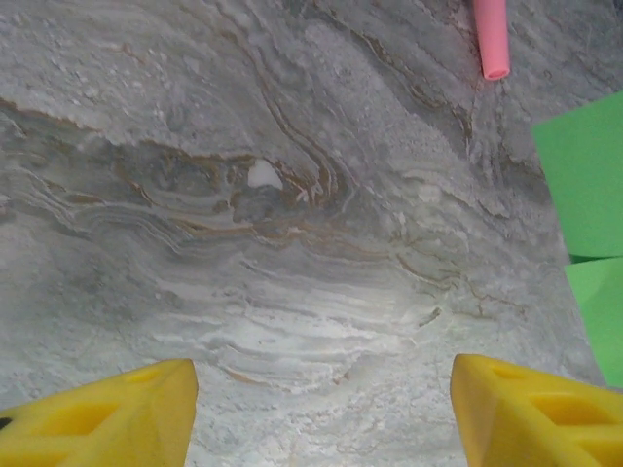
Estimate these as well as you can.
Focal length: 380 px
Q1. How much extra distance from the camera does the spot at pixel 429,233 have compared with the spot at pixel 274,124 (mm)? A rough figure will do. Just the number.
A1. 44

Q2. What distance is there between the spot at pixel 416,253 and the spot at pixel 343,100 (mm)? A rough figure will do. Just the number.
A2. 120

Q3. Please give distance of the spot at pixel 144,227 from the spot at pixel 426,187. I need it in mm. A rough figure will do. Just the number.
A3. 200

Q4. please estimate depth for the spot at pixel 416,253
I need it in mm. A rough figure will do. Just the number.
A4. 272

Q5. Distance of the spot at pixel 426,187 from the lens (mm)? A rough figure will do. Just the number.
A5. 291

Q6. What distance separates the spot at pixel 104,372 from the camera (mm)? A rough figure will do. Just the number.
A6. 168

